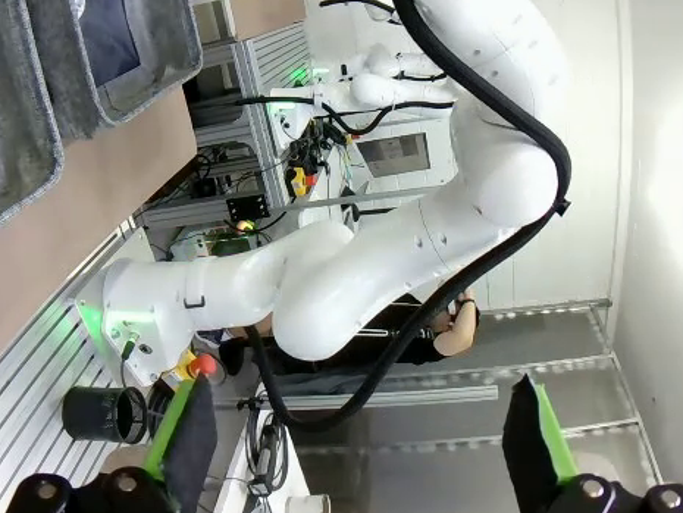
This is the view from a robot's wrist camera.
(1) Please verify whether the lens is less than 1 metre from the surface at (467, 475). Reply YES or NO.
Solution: NO
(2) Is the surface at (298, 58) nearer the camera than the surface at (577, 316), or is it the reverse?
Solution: surface at (298, 58)
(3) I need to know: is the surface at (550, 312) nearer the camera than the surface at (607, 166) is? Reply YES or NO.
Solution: NO
